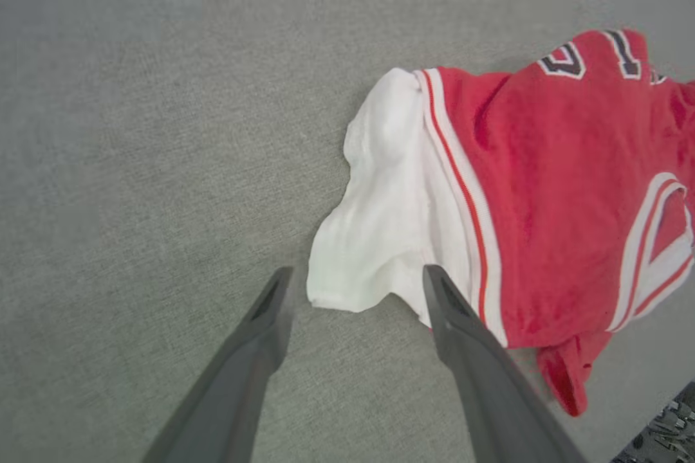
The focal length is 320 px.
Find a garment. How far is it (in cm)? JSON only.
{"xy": [565, 191], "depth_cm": 16.8}
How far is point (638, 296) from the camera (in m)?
0.17
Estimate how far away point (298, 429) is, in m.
0.15
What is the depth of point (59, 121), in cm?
15.3
